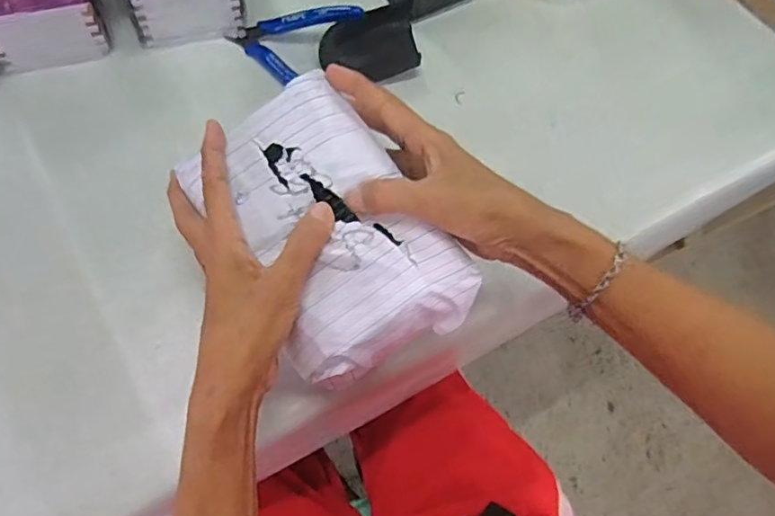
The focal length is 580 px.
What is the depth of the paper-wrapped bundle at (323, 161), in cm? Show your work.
Endpoints: (269, 101), (450, 332)
True span: about 18.5 cm
Span in pixels = sqrt((450 - 269)^2 + (332 - 101)^2) = 293 px
Distance = focal length * true span / span in pixels = 580 * 18.5 / 293 = 36.6 cm
